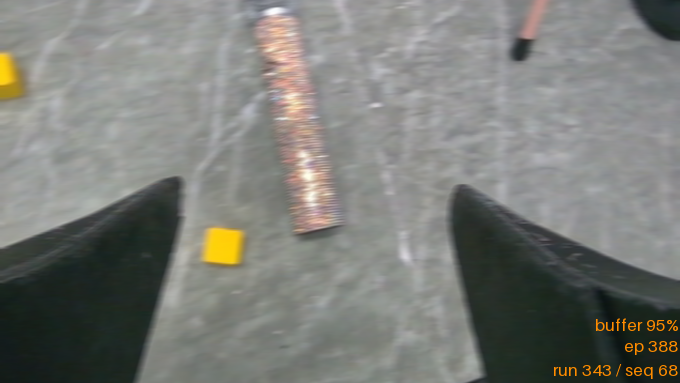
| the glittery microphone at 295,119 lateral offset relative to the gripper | 2.7 cm to the left |
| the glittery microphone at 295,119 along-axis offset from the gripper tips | 16.6 cm |
